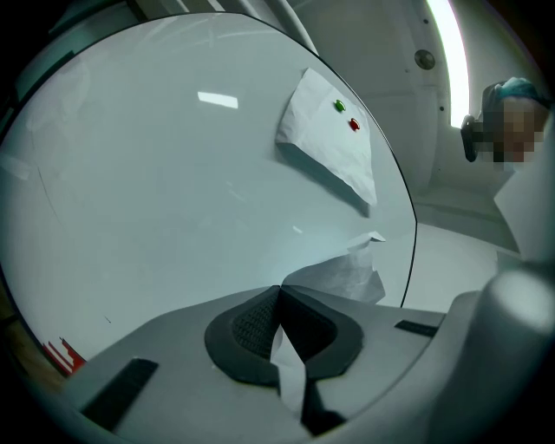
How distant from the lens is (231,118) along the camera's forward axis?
4.35 inches

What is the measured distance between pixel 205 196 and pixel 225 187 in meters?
0.018

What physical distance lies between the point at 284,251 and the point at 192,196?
9.5 cm

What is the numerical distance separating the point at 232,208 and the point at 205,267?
0.053m

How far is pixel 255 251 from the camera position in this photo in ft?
0.368

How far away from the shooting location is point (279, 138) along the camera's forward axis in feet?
0.433

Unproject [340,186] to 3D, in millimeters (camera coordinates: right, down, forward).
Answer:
(89, -50, 175)

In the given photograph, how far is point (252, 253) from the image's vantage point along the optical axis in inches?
4.37

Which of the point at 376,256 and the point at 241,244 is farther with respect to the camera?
the point at 376,256

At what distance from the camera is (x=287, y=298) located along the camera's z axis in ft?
0.302

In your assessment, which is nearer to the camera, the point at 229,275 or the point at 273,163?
the point at 229,275

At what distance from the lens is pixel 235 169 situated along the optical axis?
0.110 meters

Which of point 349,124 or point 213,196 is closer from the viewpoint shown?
point 213,196

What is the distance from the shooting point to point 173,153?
0.279ft

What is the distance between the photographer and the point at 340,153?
0.569 ft

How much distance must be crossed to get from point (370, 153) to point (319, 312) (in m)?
0.336

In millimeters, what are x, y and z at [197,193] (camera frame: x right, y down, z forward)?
(-65, -22, 94)
